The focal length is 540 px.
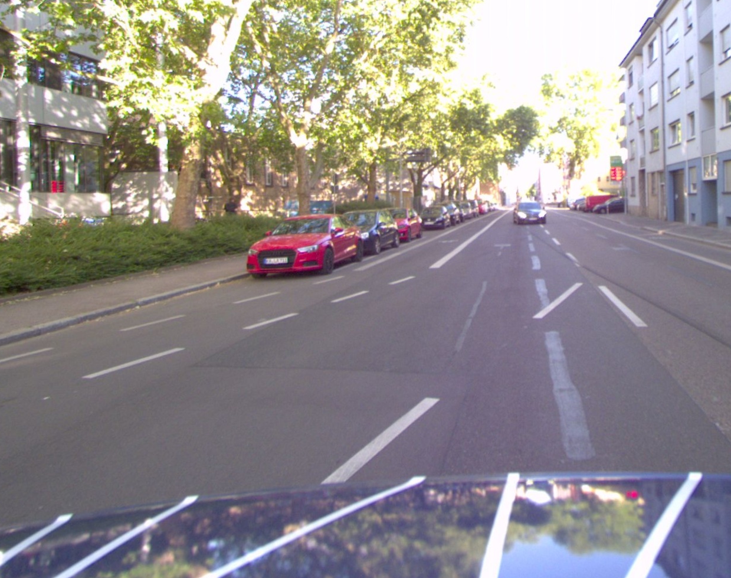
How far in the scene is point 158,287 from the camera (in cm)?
1315

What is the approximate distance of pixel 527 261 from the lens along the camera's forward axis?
13.8m

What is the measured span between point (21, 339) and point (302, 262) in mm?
5004

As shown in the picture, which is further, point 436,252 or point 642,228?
point 642,228

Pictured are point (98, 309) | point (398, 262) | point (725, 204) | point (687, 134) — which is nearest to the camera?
point (98, 309)

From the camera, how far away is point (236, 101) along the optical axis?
4130 centimetres

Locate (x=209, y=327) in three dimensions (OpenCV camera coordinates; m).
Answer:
(-2.10, 0.49, 9.10)

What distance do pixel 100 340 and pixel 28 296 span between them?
350cm

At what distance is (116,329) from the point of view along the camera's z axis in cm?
975

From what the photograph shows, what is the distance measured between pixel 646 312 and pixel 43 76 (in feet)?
97.7

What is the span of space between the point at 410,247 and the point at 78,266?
36.4ft

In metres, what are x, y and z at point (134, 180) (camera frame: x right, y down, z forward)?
(-14.94, -7.81, 42.01)

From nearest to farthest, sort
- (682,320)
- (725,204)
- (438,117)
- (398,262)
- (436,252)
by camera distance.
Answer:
1. (682,320)
2. (398,262)
3. (436,252)
4. (725,204)
5. (438,117)

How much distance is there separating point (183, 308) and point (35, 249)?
417 centimetres

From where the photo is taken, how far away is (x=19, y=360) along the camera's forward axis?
27.0ft

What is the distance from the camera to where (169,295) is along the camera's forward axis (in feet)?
39.9

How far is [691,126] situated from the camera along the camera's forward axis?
23.4m

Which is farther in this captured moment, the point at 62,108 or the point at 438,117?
the point at 438,117

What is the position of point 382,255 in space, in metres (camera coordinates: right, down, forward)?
(0.76, -1.12, 18.36)

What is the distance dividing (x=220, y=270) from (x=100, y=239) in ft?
8.72

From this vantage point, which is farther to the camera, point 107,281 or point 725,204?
point 725,204

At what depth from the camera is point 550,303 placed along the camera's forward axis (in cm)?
832

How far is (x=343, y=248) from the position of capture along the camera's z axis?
1438 cm
